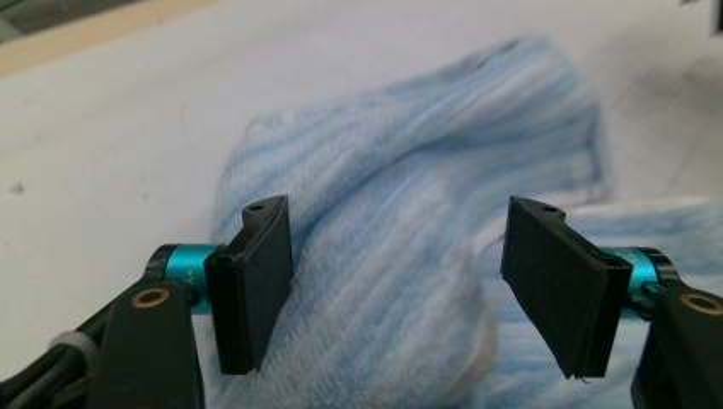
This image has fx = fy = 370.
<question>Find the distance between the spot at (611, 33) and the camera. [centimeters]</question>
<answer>28.9 centimeters, roughly.</answer>
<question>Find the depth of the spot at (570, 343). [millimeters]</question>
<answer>About 72 millimeters.</answer>
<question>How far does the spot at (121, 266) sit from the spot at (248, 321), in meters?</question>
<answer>My estimate is 0.114 meters.</answer>
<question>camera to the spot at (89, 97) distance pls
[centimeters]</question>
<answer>About 21.1 centimeters from the camera.</answer>
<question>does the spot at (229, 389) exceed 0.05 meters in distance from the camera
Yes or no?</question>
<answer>yes</answer>
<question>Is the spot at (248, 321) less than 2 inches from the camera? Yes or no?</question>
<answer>no</answer>
